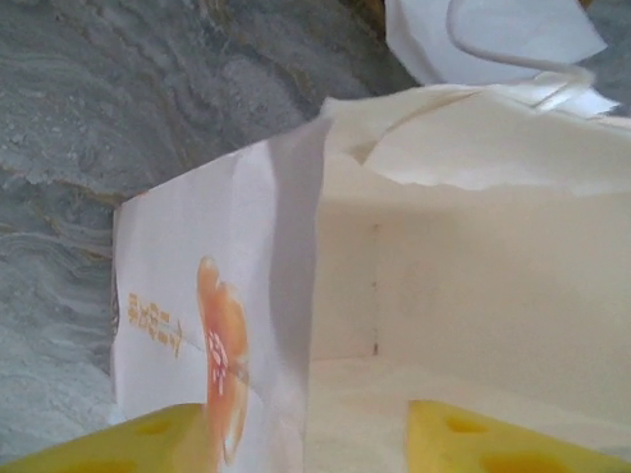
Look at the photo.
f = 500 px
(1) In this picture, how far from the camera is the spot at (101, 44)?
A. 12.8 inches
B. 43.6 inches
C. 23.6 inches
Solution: A
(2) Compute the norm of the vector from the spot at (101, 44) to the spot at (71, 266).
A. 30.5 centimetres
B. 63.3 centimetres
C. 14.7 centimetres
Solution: C
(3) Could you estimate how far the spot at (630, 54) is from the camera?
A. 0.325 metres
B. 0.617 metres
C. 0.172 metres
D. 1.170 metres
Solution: B
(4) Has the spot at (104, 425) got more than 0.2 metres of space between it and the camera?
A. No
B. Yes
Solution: B
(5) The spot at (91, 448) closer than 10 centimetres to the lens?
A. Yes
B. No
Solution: A
